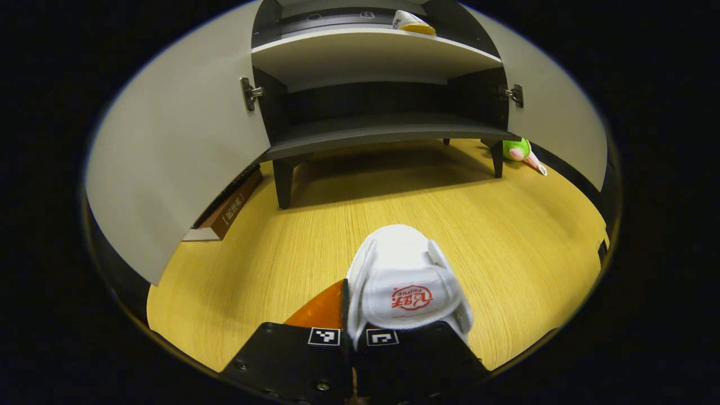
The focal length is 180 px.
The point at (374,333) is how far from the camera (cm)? The depth is 6.9 cm.
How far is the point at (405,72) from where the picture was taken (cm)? About 32.7 cm from the camera.
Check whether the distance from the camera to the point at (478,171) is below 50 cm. Yep.
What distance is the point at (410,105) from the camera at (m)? It's 0.401 m away.
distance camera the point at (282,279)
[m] I'd estimate 0.182 m.
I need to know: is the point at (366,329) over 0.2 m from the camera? Nope.
